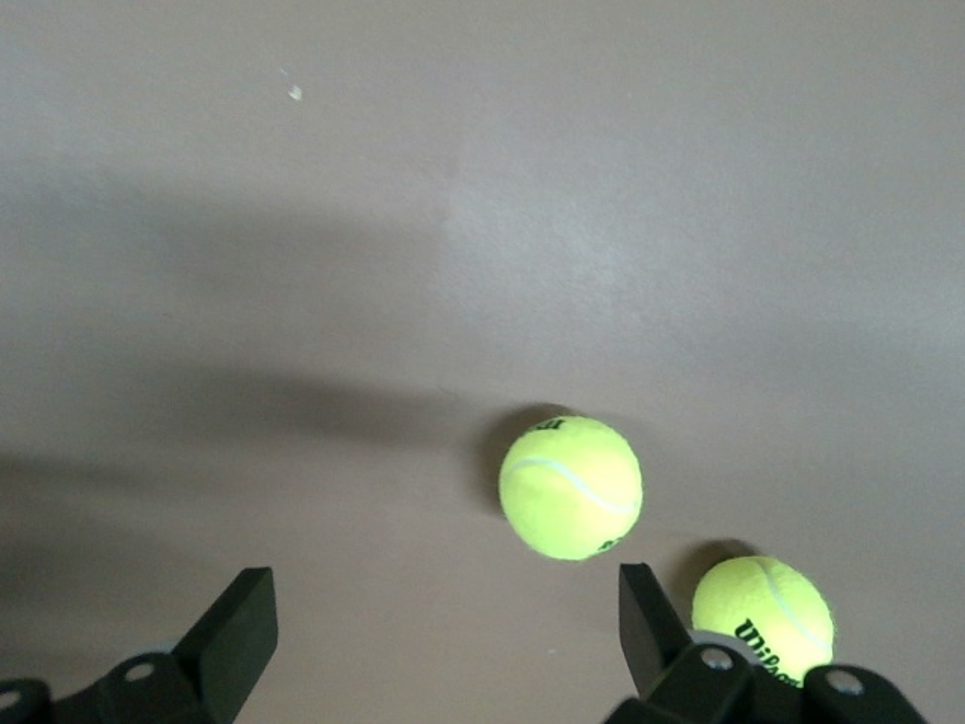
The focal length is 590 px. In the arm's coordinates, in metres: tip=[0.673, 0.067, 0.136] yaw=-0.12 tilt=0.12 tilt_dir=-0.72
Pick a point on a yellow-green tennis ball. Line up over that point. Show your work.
Yellow-green tennis ball: pixel (572, 487)
Spot straight below the gripper: (434, 431)
Error right in the image ≈ 0.058 m
Error up in the image ≈ -0.011 m
Image right, in the arm's axes = (cos(yaw), sin(yaw)) = (cos(-0.12), sin(-0.12)) = (0.993, -0.120)
Image up, in the arm's axes = (-sin(yaw), cos(yaw)) = (0.120, 0.993)
Move = error right · image right + error up · image up = 0.058 · (0.993, -0.120) + (-0.011) · (0.120, 0.993) = (0.056, -0.018) m
Target = tip + move = (0.673, 0.067) + (0.056, -0.018) = (0.729, 0.049) m
Length of the move = √(0.056² + (-0.018)²) = 0.059 m
Lined up already (within 0.02 m)? 0.059 ≥ 0.02, so no
